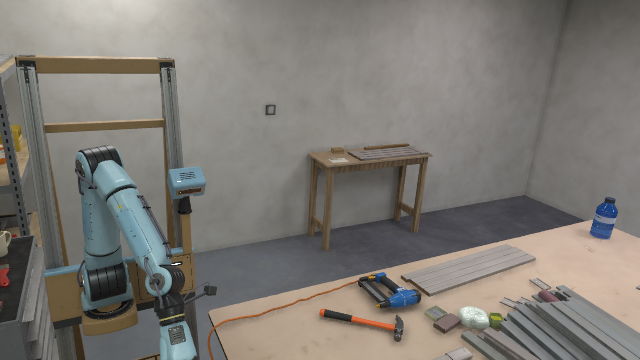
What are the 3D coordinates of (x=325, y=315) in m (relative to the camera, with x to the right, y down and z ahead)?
(0.021, 0.523, 1.693)

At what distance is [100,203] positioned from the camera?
1202 millimetres

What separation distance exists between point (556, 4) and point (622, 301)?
3.85 meters

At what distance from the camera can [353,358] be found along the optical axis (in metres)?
1.50

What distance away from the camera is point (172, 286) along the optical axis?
3.392 ft

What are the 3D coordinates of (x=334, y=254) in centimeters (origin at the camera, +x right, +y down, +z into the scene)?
(12.6, 64.6, 380.6)

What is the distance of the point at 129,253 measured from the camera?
344.3cm

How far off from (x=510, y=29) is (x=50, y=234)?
177.55 inches

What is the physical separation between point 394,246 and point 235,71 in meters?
2.06

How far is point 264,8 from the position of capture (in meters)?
3.31

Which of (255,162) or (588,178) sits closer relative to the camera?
(255,162)

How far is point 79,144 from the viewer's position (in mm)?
3034

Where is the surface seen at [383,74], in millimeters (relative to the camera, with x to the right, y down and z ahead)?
(575, -956, 3975)

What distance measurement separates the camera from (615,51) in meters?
4.37

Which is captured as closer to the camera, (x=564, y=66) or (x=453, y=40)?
(x=453, y=40)

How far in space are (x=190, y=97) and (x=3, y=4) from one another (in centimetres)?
120.9

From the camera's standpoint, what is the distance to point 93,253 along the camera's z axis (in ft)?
4.26

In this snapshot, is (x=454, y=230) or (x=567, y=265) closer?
(x=567, y=265)

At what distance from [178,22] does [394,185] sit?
2519 millimetres

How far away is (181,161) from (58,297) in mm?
597

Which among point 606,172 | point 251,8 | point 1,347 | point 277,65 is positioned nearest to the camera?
point 1,347

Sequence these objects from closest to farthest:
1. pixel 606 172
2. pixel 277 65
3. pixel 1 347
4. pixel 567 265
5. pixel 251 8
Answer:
pixel 1 347, pixel 567 265, pixel 251 8, pixel 277 65, pixel 606 172

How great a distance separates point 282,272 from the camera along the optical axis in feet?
11.44
